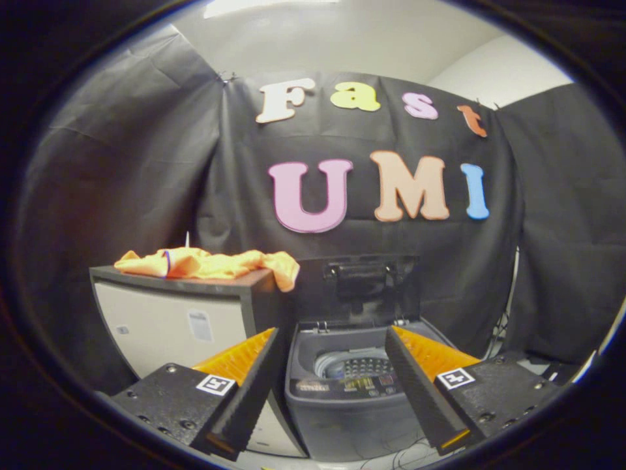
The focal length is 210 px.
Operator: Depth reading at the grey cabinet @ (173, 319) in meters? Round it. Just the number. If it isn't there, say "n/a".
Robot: 0.25
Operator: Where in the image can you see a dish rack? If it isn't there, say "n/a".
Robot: n/a
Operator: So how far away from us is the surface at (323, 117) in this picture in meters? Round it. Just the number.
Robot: 0.78
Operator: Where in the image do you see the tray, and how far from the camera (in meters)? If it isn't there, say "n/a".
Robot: n/a
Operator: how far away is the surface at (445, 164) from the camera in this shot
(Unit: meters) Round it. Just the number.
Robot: 0.75
